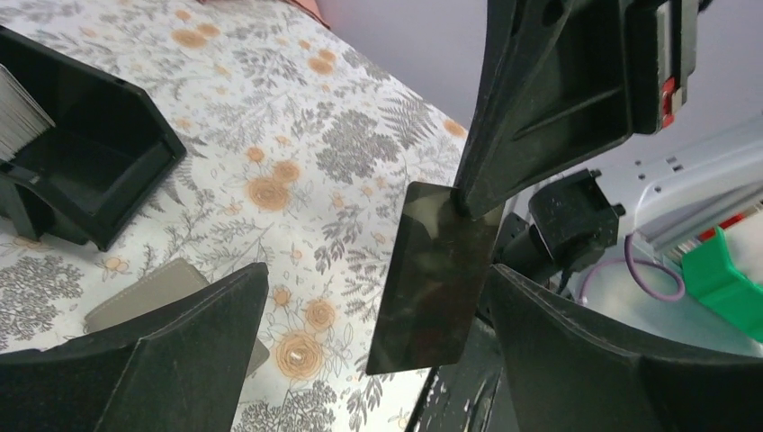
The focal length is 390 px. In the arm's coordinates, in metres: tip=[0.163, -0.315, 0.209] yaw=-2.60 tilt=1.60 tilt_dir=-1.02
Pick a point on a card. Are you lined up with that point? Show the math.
Card: at (436, 280)
Where the gripper would land, going straight down: (270, 408)
Error right in the image ≈ 0.030 m
Error up in the image ≈ 0.005 m
Image right, in the arm's axes = (cos(yaw), sin(yaw)) = (cos(-2.60), sin(-2.60)) = (-0.857, -0.516)
Image up, in the arm's axes = (-sin(yaw), cos(yaw)) = (0.516, -0.857)
Move = error right · image right + error up · image up = 0.030 · (-0.857, -0.516) + 0.005 · (0.516, -0.857) = (-0.023, -0.020) m
Goal = tip + move = (0.163, -0.315) + (-0.023, -0.020) = (0.140, -0.335) m
Length of the move = √((-0.023)² + (-0.020)²) = 0.030 m
Lined up (within 0.02 m)? 0.030 ≥ 0.02, so no
